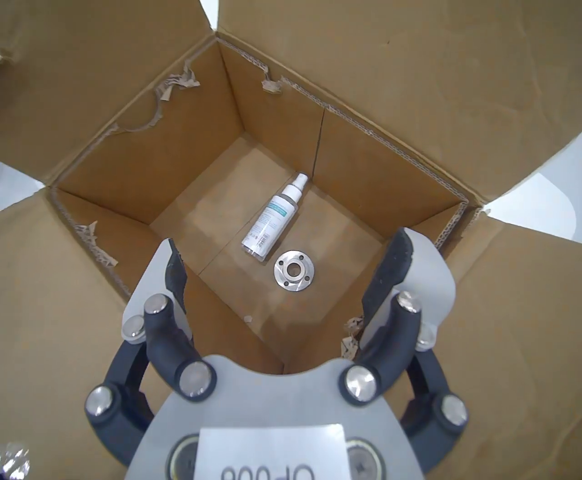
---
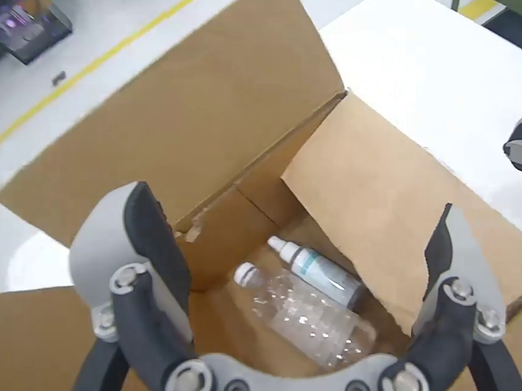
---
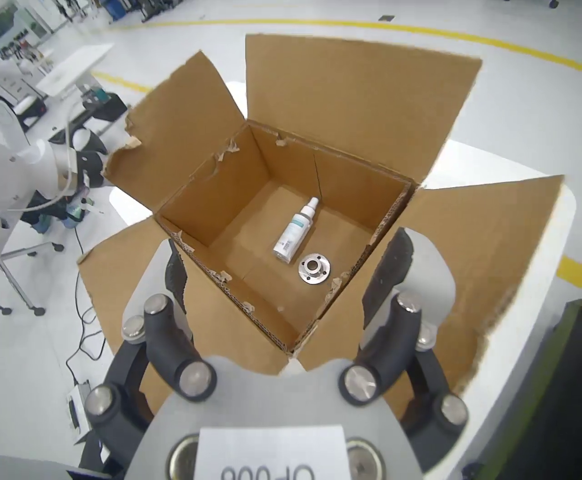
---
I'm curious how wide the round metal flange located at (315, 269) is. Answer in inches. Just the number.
2.3

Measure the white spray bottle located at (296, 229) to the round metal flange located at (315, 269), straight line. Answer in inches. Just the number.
3.0

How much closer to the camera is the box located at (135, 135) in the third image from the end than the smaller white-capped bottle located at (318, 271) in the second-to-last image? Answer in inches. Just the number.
4.8

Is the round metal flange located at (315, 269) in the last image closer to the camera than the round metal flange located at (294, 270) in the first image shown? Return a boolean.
False

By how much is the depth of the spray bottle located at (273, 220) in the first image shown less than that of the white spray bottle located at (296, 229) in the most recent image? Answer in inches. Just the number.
4.3

